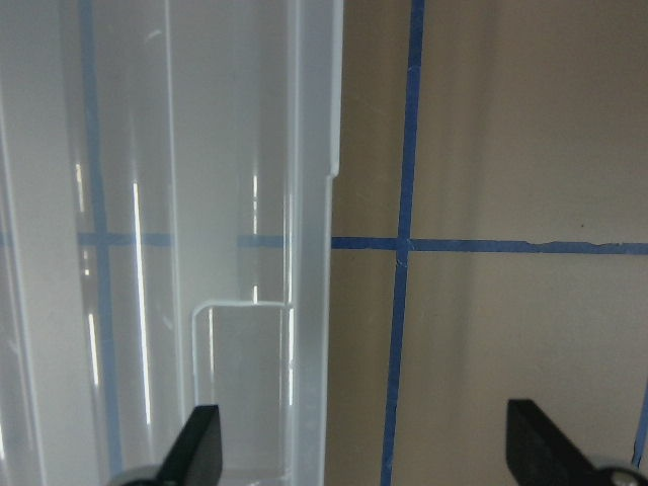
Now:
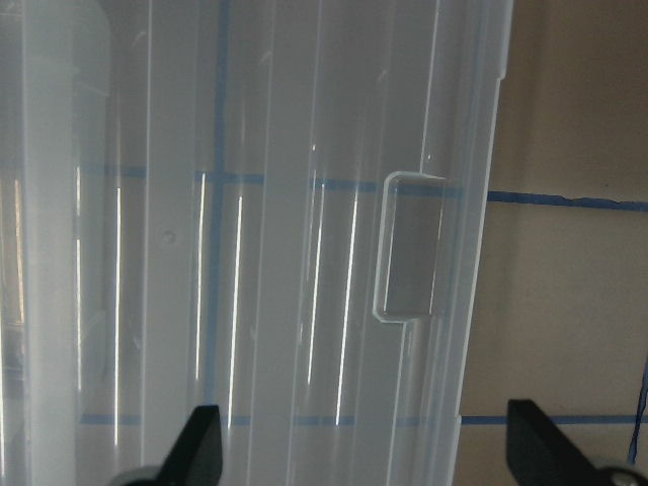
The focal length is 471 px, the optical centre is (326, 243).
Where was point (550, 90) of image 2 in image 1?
[505, 114]
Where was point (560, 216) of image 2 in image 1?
[524, 265]
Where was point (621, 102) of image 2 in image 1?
[599, 123]
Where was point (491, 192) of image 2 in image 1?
[435, 241]
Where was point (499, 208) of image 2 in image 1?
[447, 258]
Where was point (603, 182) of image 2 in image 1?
[579, 222]
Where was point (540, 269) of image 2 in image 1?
[501, 328]
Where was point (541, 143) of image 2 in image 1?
[496, 179]
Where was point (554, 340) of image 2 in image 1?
hidden
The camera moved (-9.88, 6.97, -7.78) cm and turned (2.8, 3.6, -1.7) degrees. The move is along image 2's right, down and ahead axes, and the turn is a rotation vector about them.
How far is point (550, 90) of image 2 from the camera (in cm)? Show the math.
Same point in image 1: (505, 114)
Lens distortion: small
With the camera's turn undone = (505, 114) rotated by (-2.8, -3.6, 1.7) degrees = (473, 146)
Shift in x = 473 - 550 = -77 px
Pixels from centre = 473 - 326 = 147 px
Depth = (focal length × move right - pixels from centre × move ahead) / shift = (471 × (-9.88) - 147 × (-7.78)) / (-77) = (-4653.48 - (-1143.66)) / (-77) = -3509.82 / (-77) = 45.6 cm
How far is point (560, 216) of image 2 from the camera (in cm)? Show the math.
Same point in image 1: (524, 265)
Lens distortion: small
With the camera's turn undone = (524, 265) rotated by (-2.8, -3.6, 1.7) degrees = (490, 293)
Shift in y = 293 - 216 = 77 px
Pixels from centre = 293 - 243 = 50 px
Depth = (focal length × move down - pixels from centre × move ahead) / shift = (471 × 6.97 - 50 × (-7.78)) / 77 = (3282.87 - (-389)) / 77 = 3671.87 / 77 = 47.7 cm
